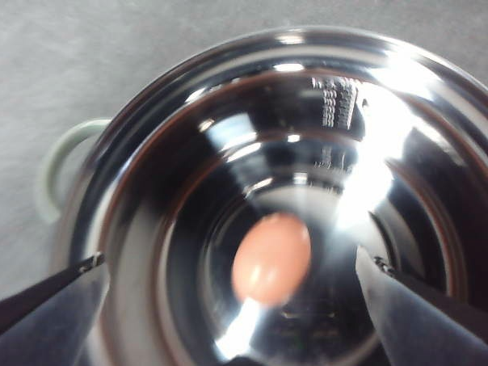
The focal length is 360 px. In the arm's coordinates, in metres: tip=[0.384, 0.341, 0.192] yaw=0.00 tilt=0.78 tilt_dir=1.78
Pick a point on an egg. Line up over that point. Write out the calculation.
Egg: at (271, 257)
Where the gripper would land: (262, 292)
Offset right in the picture ≈ 0.006 m
Offset up in the picture ≈ 0.019 m
Picture right, in the arm's axes = (cos(yaw), sin(yaw)) = (cos(0.00), sin(0.00)) = (1.000, 0.000)
Picture up, in the arm's axes = (-sin(yaw), cos(yaw)) = (0.000, 1.000)
Move = offset right × picture right + offset up × picture up = 0.006 × (1.000, 0.000) + 0.019 × (0.000, 1.000) = (0.006, 0.019) m
Target = tip + move = (0.384, 0.341) + (0.006, 0.019) = (0.390, 0.360) m
Length of the move = √(0.006² + 0.019²) = 0.01992 m
Lined up to begin with (within 0.02 m)? 0.01992 < 0.02, so yes
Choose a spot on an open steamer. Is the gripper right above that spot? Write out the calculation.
Open steamer: at (237, 203)
Where the gripper would land: (262, 292)
Offset right in the picture ≈ -0.022 m
Offset up in the picture ≈ 0.069 m
Picture right, in the arm's axes = (cos(yaw), sin(yaw)) = (cos(0.00), sin(0.00)) = (1.000, 0.000)
Picture up, in the arm's axes = (-sin(yaw), cos(yaw)) = (0.000, 1.000)
Move = offset right × picture right + offset up × picture up = -0.022 × (1.000, 0.000) + 0.069 × (0.000, 1.000) = (-0.022, 0.069) m
Target = tip + move = (0.384, 0.341) + (-0.022, 0.069) = (0.362, 0.410) m
Length of the move = √((-0.022)² + 0.069²) = 0.072 m
Lined up (within 0.02 m)? 0.072 ≥ 0.02, so no
